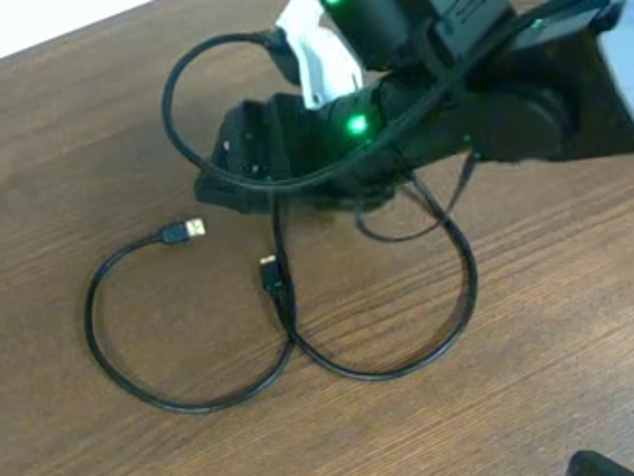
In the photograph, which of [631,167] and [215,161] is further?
[631,167]

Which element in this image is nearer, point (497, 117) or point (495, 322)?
point (497, 117)

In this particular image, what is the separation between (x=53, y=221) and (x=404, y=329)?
28.8cm

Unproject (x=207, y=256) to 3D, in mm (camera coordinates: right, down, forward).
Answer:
(-84, 14, 476)

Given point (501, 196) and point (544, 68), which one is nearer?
point (544, 68)

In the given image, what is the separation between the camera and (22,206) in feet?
1.639

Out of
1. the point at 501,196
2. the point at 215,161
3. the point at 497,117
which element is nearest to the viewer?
the point at 497,117

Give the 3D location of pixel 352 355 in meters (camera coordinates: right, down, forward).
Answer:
(0.024, 0.081, 0.436)

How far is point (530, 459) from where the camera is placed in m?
0.402

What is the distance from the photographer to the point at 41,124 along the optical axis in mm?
544

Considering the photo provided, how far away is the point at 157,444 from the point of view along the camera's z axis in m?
0.403

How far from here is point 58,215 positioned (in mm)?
495

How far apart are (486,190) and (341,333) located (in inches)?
6.64

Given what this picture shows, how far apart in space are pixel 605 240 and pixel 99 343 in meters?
0.381

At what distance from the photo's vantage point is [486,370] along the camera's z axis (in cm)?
43.2

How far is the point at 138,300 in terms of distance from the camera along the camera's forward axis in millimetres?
456

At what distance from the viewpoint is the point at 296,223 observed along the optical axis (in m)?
0.491

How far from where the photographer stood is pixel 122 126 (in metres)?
0.542

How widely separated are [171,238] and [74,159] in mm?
127

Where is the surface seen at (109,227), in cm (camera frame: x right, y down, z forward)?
(-16.6, -0.8, 49.0)

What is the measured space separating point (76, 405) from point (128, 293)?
0.089 metres

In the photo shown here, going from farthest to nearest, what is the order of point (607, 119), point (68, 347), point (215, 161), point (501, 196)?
point (501, 196) → point (68, 347) → point (215, 161) → point (607, 119)

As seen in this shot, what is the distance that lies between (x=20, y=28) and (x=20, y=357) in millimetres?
326
